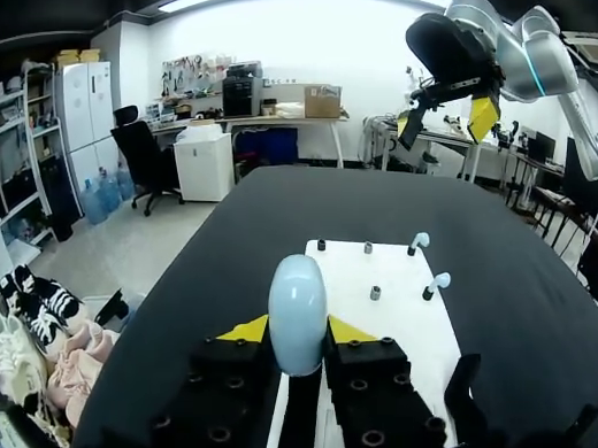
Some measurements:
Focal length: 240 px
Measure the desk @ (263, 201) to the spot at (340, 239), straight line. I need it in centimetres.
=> Best guess: 18.6 cm.
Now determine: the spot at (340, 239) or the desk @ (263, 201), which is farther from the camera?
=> It would be the desk @ (263, 201).
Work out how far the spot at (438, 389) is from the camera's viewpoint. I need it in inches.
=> 5.3 in or so.
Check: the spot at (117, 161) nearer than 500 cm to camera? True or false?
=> True.
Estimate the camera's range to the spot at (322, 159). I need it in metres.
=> Close to 3.080 m.
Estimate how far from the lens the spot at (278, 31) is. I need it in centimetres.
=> That's 230.6 cm.
